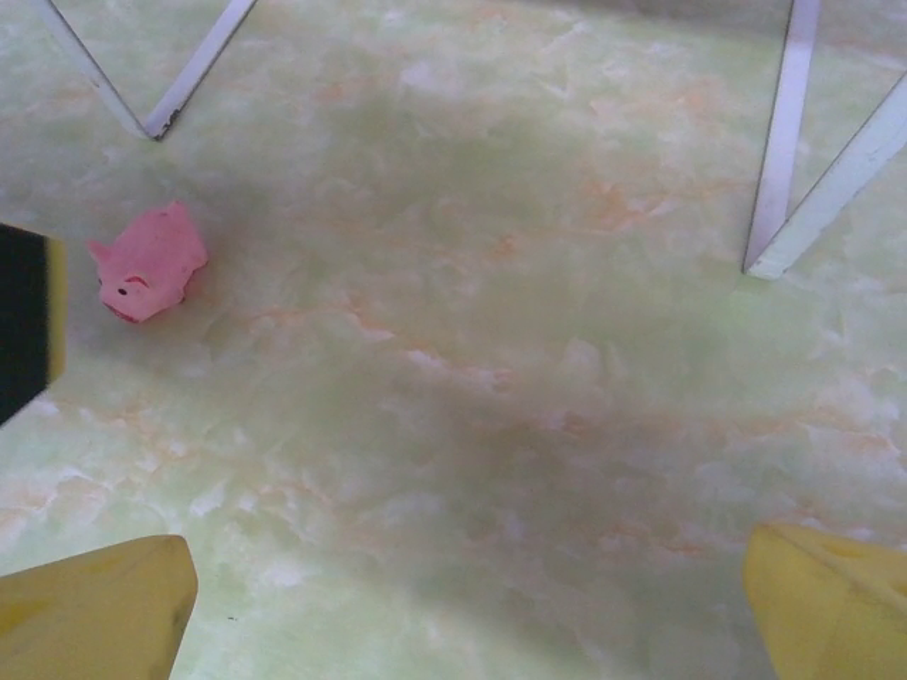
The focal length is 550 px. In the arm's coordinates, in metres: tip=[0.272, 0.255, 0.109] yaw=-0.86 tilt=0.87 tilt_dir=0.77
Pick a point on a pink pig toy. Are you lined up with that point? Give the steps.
Pink pig toy: at (146, 269)
Where the gripper would land if lowered vertically: (490, 576)
Gap right in the picture ≈ -0.124 m
Gap up in the picture ≈ 0.110 m
Picture right, in the arm's axes = (cos(yaw), sin(yaw)) = (cos(-0.86), sin(-0.86)) = (0.652, -0.758)
Picture up, in the arm's axes = (-sin(yaw), cos(yaw)) = (0.758, 0.652)
Move = gap right × picture right + gap up × picture up = -0.124 × (0.652, -0.758) + 0.110 × (0.758, 0.652) = (0.003, 0.166) m
Target = tip + move = (0.272, 0.255) + (0.003, 0.166) = (0.275, 0.421) m
Length of the move = √(0.003² + 0.166²) = 0.166 m
Lined up (within 0.02 m)? 0.166 ≥ 0.02, so no
